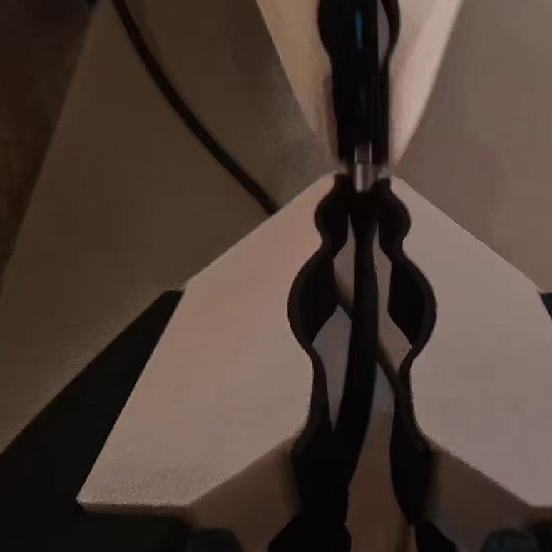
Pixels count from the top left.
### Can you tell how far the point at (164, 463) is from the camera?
Close to 7 cm.

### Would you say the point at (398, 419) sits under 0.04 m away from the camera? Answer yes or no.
No.

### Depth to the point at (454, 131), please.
Somewhere near 23 cm.

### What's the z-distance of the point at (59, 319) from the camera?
22 cm, roughly.

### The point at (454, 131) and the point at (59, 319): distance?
Around 17 cm, point to point.

